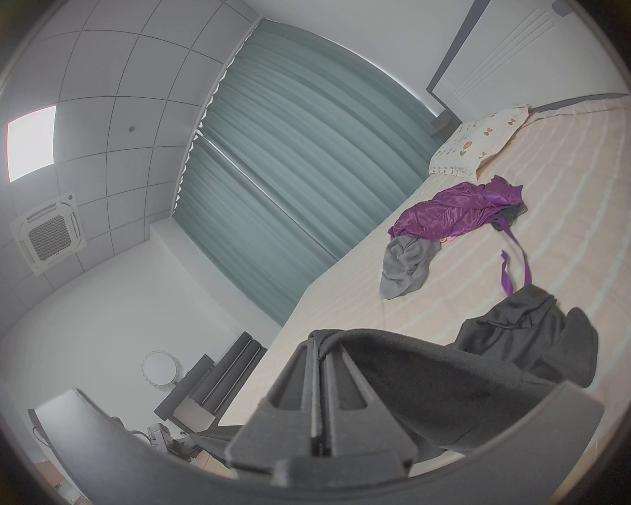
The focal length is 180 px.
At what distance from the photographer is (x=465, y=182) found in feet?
1.336

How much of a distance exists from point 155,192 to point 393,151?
10.222 ft

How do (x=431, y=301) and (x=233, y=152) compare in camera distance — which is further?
(x=233, y=152)

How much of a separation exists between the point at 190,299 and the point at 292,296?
167.7 centimetres

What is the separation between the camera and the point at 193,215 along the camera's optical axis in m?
2.453

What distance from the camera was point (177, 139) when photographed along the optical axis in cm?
168.8

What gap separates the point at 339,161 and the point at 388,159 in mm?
456

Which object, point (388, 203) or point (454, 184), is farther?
point (388, 203)

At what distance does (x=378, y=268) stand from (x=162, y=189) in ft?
10.121

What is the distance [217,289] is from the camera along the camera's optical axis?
98.53 inches

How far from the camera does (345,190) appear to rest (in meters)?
1.634

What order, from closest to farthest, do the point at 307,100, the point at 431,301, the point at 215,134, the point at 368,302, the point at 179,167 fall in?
1. the point at 431,301
2. the point at 368,302
3. the point at 307,100
4. the point at 215,134
5. the point at 179,167

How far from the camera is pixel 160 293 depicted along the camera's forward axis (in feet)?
7.029

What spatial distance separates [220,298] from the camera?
8.046 ft

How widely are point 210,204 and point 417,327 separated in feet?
8.831

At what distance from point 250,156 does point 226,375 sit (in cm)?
268.2

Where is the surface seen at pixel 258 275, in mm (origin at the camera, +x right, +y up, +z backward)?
(-815, -328, -2471)

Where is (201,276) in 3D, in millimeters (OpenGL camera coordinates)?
(-1763, -379, -2429)

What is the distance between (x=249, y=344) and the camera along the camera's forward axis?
7.670ft

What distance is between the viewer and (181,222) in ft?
8.619

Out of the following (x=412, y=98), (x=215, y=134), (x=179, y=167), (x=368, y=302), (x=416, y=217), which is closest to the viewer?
(x=416, y=217)

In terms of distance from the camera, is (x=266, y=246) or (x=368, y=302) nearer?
(x=368, y=302)

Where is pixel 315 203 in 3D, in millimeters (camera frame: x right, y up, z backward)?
(0, 498, -1781)
